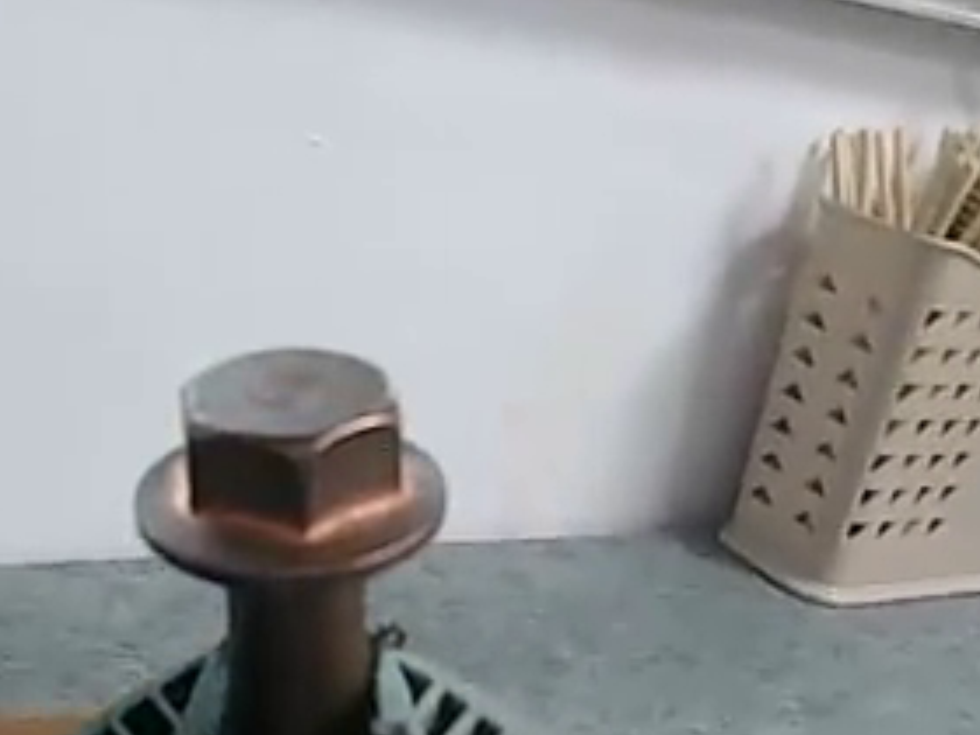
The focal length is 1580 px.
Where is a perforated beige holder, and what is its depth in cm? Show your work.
Location: (936, 365)
Opposite edges: (876, 599), (975, 252)
Apparent size = √((975 - 876)² + (599 - 252)²) = 361 px
True size ≈ 16.7 cm
Depth = focal length · true size / apparent size = 1580 · 16.7 / 361 = 73.1 cm
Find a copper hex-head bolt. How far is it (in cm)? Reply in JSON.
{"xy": [299, 491], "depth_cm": 10.8}
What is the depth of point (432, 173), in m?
0.613
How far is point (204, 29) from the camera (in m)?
0.538
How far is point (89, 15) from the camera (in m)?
0.513
